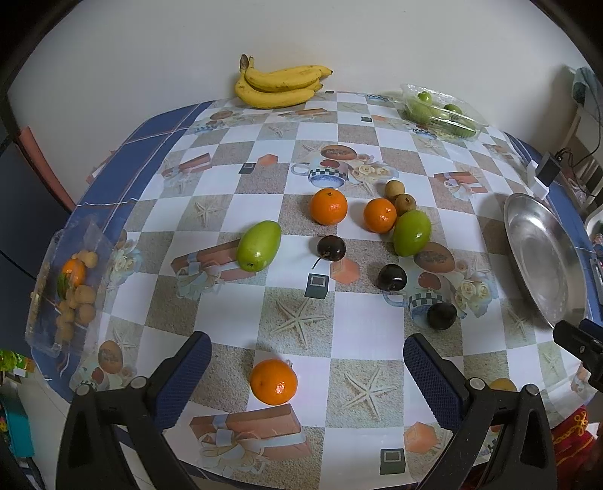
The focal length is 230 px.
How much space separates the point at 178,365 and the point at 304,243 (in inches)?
7.38

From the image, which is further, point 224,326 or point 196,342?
point 224,326

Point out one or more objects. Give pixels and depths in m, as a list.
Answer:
- patterned tablecloth [362,339]: 0.195 m
- green mango [412,233]: 0.209 m

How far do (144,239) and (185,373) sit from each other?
26.4cm

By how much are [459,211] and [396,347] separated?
0.682 ft

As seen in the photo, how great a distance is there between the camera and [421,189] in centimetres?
27.8

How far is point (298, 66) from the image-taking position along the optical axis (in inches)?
15.11

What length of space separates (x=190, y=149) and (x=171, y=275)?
0.851ft

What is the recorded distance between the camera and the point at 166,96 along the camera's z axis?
44.2 centimetres

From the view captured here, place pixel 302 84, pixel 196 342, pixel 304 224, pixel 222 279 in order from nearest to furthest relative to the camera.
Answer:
pixel 196 342 < pixel 222 279 < pixel 304 224 < pixel 302 84

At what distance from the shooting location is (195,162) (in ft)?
1.074

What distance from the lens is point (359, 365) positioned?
0.184m

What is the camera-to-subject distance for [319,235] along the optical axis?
248 millimetres

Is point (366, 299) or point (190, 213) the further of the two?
point (190, 213)

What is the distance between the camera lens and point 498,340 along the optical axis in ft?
0.585

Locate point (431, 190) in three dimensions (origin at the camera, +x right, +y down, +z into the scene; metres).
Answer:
(0.176, -0.105, 0.277)

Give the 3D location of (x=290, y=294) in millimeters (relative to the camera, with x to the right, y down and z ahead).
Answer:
(-15, 27, 218)

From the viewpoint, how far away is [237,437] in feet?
0.493
